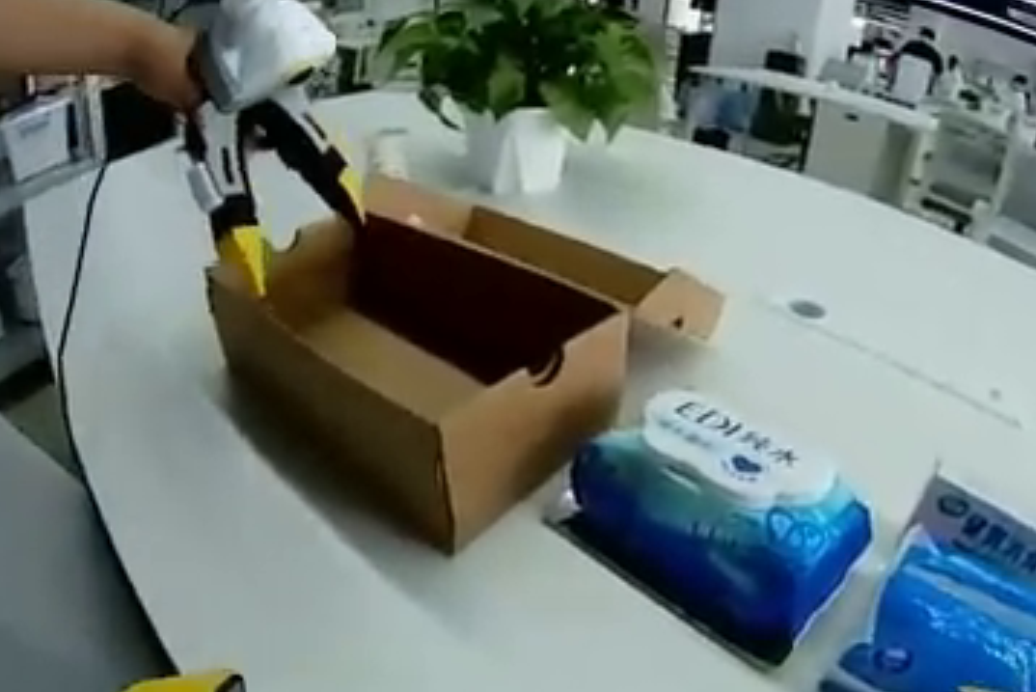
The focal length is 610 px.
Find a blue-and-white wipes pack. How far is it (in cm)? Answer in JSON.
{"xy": [730, 522], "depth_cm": 27.5}
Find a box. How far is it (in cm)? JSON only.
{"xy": [447, 369], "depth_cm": 45.1}
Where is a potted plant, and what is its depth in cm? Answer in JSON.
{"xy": [539, 68], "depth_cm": 68.2}
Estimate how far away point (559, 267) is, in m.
0.567
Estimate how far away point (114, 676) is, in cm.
21.7
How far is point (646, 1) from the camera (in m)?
5.290
